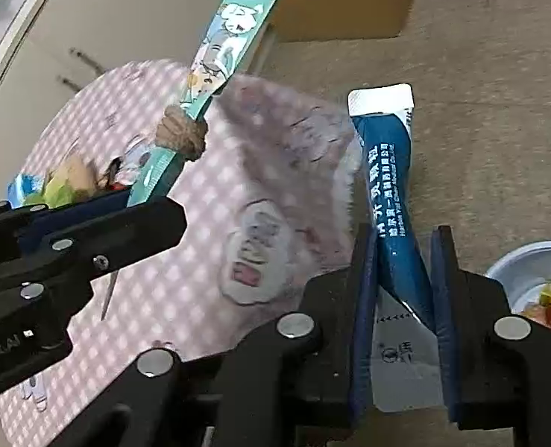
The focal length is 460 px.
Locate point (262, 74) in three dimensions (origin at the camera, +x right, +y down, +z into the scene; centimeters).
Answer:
(-5.5, -48.5, 147.0)

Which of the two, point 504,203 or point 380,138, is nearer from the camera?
point 380,138

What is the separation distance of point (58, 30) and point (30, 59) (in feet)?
0.311

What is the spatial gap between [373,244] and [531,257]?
656 millimetres

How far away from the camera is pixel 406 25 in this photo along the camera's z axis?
1.206 metres

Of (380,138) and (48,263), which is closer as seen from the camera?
(48,263)

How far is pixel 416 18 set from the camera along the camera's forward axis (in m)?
1.194

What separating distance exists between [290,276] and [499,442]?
718mm

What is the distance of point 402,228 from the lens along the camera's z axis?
120 millimetres

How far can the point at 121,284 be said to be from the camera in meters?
0.444

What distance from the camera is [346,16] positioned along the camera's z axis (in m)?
1.201

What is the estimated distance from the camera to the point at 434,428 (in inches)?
34.44

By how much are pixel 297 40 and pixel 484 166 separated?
0.782 metres

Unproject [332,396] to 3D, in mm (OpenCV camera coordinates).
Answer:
(8, 30, 75)

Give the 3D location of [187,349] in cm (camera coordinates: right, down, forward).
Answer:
(-7.7, 10.5, 37.2)

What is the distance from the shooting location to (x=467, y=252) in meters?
0.936

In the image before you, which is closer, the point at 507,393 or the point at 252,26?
the point at 507,393

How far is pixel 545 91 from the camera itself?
91.8cm

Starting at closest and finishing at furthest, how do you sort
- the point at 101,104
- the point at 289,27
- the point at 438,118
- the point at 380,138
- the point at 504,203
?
the point at 380,138 < the point at 101,104 < the point at 504,203 < the point at 438,118 < the point at 289,27

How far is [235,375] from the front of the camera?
0.253 feet

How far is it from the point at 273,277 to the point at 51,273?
0.829 feet

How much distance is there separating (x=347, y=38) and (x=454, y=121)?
1.556ft

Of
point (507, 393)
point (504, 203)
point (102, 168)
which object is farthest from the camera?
point (504, 203)
